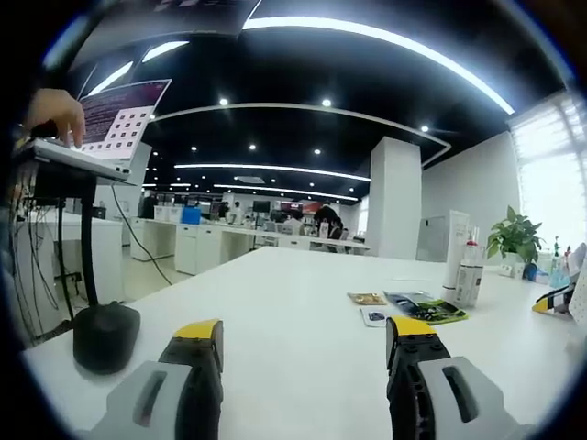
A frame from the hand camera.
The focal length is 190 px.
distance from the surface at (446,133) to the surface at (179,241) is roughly four hundred forty-six centimetres
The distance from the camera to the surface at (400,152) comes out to two hundred sixty-four centimetres.
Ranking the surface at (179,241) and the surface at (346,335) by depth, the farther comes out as the surface at (179,241).
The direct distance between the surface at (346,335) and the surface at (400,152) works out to three hundred twenty centimetres.
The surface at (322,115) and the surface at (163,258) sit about three hundred eighty-one centimetres from each other.
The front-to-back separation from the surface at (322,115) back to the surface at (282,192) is two hundred forty-six centimetres.
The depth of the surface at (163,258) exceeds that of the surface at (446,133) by ninety-one centimetres.
